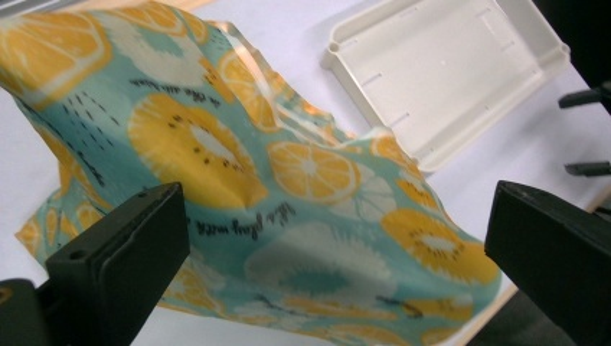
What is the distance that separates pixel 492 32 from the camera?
0.465 meters

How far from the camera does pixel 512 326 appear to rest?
19.18 inches

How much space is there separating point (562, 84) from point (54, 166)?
27.02 inches

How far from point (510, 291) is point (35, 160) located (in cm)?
56.4

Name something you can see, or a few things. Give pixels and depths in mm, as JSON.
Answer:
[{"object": "tray", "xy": [438, 74], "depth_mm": 429}]

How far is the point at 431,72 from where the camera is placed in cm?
42.7

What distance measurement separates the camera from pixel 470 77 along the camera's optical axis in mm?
441

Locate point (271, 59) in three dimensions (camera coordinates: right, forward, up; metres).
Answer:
(-0.042, 0.382, 0.139)

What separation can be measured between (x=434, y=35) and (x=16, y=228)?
539 millimetres

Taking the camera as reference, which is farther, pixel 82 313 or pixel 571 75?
pixel 571 75

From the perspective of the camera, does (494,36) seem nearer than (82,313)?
No

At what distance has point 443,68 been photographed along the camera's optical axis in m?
0.432

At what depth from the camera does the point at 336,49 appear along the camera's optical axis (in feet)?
1.207

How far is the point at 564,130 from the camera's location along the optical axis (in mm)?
464

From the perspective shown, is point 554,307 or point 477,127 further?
point 477,127

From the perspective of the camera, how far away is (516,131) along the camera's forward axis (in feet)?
1.452

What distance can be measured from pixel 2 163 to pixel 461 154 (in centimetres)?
51.4

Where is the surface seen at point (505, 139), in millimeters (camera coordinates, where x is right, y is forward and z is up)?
(280, 436, 48)
